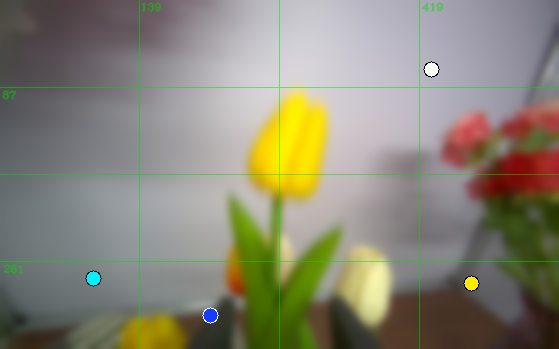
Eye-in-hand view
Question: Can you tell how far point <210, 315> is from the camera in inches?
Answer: Around 3.0in.

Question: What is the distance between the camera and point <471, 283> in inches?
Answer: Around 23.9in.

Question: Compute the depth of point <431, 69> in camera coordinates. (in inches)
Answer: Around 16.4in.

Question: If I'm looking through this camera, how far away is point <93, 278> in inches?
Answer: Around 16.2in.

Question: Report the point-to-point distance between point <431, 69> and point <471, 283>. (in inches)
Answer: Around 24.0in.

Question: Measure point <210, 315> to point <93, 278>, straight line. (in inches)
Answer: Around 20.3in.

